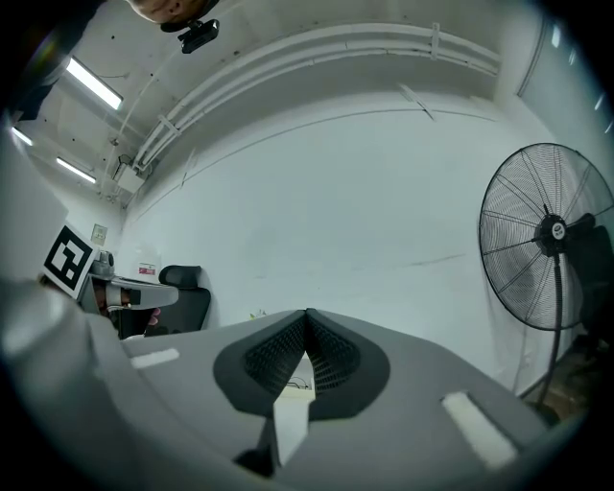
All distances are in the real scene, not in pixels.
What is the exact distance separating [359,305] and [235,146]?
5.222 ft

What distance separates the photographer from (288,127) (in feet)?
3.259

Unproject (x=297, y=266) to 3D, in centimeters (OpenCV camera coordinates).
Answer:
(-4.3, 11.4, 66.2)

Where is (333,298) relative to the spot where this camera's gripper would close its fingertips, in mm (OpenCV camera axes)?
(117, 187, 470)

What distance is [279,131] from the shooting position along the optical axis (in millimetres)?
1005

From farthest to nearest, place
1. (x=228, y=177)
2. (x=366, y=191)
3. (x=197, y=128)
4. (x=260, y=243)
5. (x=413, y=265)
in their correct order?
1. (x=197, y=128)
2. (x=228, y=177)
3. (x=260, y=243)
4. (x=366, y=191)
5. (x=413, y=265)

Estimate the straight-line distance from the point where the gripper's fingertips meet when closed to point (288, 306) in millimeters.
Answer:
576

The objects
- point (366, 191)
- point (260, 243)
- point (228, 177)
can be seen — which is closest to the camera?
point (366, 191)

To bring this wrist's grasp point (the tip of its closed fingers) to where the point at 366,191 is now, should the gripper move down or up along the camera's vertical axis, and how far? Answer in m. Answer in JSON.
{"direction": "up", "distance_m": 0.298}

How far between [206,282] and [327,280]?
76.7 cm

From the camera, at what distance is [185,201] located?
1.173 meters

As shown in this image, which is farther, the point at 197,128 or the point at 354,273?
the point at 197,128

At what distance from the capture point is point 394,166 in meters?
0.645

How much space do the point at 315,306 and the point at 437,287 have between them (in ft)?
1.714

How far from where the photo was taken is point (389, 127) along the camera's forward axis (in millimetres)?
721

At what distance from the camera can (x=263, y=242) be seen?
0.752 meters

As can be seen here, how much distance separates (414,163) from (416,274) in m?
0.580

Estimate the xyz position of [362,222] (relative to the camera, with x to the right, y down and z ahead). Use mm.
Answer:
(248, -87, 626)

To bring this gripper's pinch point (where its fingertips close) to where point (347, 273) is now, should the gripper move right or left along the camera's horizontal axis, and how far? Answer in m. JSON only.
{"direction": "right", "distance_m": 0.177}

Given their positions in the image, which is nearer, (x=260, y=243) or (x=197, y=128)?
(x=260, y=243)

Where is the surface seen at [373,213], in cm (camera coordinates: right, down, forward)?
(30.3, -12.8, 62.0)

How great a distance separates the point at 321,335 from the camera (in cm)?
9.1

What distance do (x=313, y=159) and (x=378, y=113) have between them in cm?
64.0

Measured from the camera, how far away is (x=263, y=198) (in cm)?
83.9

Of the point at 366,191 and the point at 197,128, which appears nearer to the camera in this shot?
the point at 366,191

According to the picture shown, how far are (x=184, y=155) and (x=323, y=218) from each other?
2.533 meters

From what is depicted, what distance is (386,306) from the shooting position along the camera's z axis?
505mm
